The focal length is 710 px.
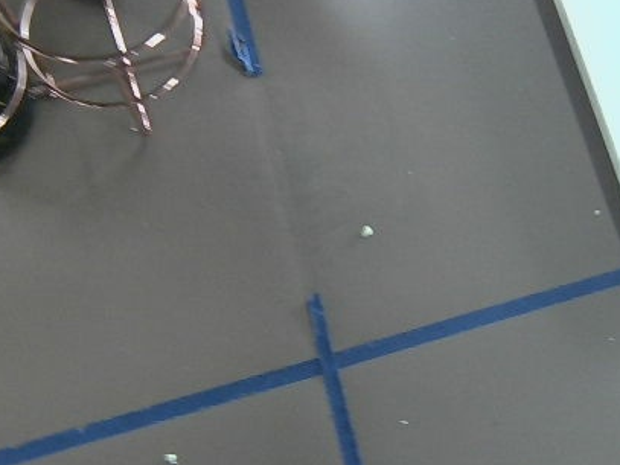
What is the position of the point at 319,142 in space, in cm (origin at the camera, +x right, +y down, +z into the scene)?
(0.6, -5.4, 42.3)

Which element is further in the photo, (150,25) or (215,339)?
(150,25)

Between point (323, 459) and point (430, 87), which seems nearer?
point (323, 459)

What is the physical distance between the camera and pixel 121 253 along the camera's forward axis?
1.311ft

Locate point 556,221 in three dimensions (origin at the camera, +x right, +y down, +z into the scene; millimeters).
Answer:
(153, -7, 432)

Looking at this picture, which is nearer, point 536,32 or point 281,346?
point 281,346

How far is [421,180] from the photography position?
0.426 m

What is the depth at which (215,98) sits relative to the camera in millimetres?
420

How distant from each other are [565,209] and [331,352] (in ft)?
0.563

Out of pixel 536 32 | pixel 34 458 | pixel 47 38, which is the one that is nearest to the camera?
pixel 34 458

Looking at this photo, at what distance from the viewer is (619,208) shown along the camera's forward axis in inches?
17.29

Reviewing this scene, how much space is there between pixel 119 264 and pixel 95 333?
39mm

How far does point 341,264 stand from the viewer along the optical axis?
1.353 ft

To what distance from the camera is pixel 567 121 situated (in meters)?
0.444

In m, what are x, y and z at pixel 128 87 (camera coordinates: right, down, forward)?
(-0.104, -0.084, 0.413)

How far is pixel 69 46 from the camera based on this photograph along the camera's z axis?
415mm

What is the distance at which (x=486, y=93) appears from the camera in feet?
1.446

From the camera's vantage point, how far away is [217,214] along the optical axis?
1.343 ft

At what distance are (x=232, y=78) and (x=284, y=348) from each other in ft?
0.530

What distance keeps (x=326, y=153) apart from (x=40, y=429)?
21.6cm

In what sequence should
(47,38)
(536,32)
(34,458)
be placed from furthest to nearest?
(536,32), (47,38), (34,458)

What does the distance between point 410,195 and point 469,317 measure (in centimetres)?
8.0

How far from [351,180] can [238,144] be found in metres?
0.070
